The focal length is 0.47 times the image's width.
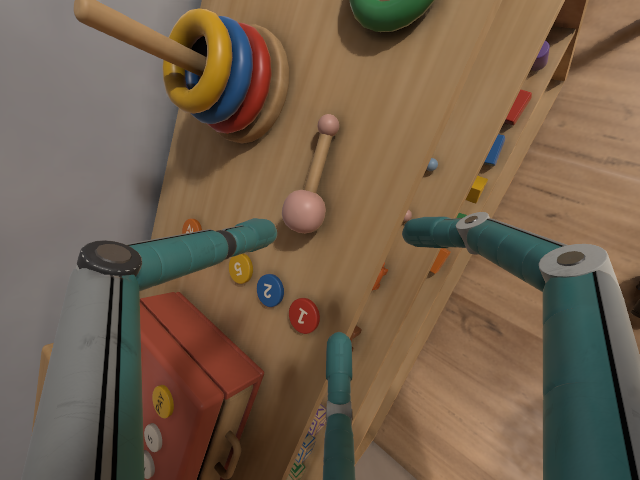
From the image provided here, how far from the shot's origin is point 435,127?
0.791 feet

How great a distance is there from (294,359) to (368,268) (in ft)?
0.437

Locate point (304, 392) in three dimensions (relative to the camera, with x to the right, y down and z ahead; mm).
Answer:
(-16, 158, 324)

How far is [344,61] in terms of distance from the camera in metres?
0.282

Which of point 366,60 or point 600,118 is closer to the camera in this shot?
point 366,60

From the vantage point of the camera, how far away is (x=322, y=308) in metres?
0.307

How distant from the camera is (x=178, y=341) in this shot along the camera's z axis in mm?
350

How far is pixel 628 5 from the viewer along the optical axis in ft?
2.589

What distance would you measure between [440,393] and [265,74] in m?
1.153

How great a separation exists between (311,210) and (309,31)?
0.583 feet

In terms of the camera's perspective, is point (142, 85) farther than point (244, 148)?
Yes

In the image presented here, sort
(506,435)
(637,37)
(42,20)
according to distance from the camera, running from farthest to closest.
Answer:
1. (506,435)
2. (637,37)
3. (42,20)

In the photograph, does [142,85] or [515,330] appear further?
[515,330]

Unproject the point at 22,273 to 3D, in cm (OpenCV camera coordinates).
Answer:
(-36.2, 4.1, 38.0)

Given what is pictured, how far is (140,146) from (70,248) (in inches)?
6.37

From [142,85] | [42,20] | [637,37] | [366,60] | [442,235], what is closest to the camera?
[442,235]

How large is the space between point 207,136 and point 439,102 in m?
0.279

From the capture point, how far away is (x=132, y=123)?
40.0 centimetres

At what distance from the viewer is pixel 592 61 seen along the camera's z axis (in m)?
0.831

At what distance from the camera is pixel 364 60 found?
0.889ft

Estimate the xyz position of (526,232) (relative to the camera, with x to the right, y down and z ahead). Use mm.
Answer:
(66, -2, 100)

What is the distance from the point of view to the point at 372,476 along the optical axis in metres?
1.095

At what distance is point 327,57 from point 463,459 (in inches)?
50.54
